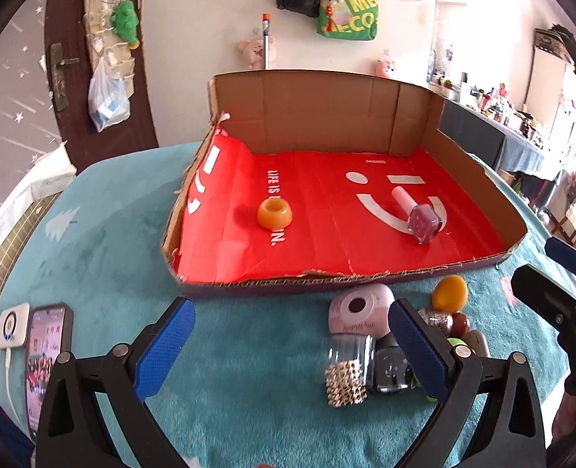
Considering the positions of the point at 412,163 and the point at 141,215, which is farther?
the point at 412,163

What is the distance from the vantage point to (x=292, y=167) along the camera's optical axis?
1.097 feet

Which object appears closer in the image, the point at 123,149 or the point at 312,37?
the point at 123,149

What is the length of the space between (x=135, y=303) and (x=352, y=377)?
0.628 feet

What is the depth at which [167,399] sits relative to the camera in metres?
0.124

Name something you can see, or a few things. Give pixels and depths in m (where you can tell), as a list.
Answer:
- orange ring (274, 215)
- teal desk (113, 234): 0.239 m
- box (479, 188): 0.237 m
- pink polish (422, 217): 0.223 m
- dark bottle (392, 367): 0.133 m
- lilac case (363, 308): 0.154 m

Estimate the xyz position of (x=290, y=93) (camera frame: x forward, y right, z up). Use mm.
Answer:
(299, 3, 204)

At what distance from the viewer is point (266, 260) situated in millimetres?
217

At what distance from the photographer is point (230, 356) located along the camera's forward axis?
0.155 m

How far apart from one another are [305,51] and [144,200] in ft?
4.046

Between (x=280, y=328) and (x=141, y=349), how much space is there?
0.405ft

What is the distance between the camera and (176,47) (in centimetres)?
88.4

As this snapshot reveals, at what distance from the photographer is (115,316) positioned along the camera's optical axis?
0.166m

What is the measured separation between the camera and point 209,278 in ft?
0.594

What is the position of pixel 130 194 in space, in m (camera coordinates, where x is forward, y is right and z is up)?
(0.297, -0.239, 0.060)

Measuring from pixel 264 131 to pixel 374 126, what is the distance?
0.178 metres

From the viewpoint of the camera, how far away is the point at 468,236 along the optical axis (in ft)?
0.790

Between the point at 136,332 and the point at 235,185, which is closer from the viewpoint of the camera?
the point at 136,332
